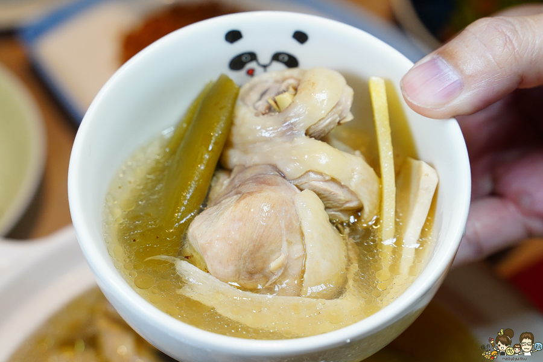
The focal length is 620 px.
Judging from the image, the bamboo shoot slice near (268, 304) is about 54 millimeters long.
The depth at the pickled mustard green near (181, 172) is 182 millimeters.
At its longest, the ginger slice near (385, 172) measures roughly 57 millimeters.
The real-world width of the pickled mustard green near (181, 172) is close to 17 millimeters.
The true width of the chicken piece near (300, 138) is 41 millimeters.
